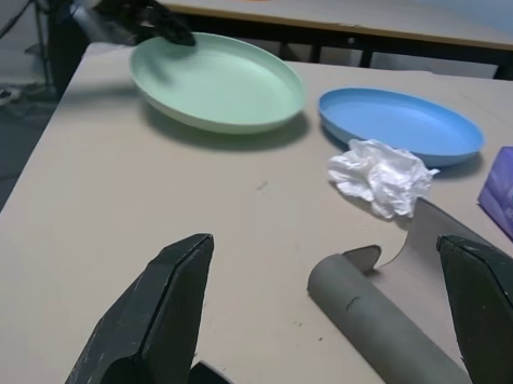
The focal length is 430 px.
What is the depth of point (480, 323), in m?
0.10
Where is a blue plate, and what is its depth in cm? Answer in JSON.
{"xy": [406, 121], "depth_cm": 52.7}
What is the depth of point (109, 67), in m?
0.54
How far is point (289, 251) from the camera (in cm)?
28.9
